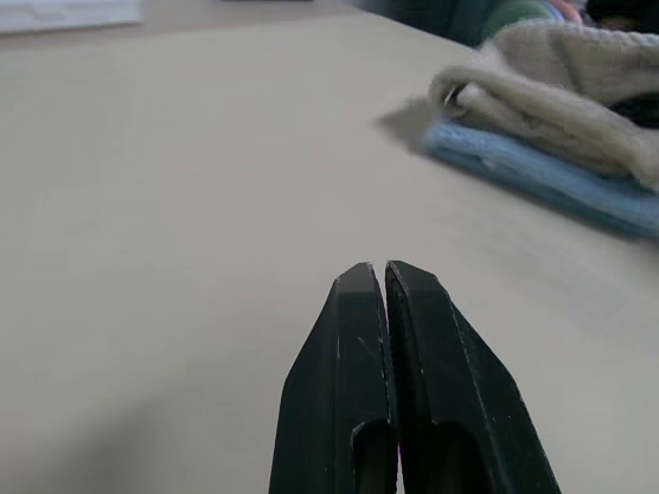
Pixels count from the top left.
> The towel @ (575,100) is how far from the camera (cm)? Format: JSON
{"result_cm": 27.8}
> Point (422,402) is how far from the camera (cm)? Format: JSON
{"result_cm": 6.1}
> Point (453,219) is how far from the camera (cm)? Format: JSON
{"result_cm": 25.7}
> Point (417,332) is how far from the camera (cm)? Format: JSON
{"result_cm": 7.0}
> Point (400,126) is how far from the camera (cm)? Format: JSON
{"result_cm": 34.3}
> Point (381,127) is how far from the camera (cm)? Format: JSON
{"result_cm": 33.5}
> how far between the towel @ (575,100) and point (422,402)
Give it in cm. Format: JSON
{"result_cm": 27.9}
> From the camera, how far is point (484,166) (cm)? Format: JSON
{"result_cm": 30.6}
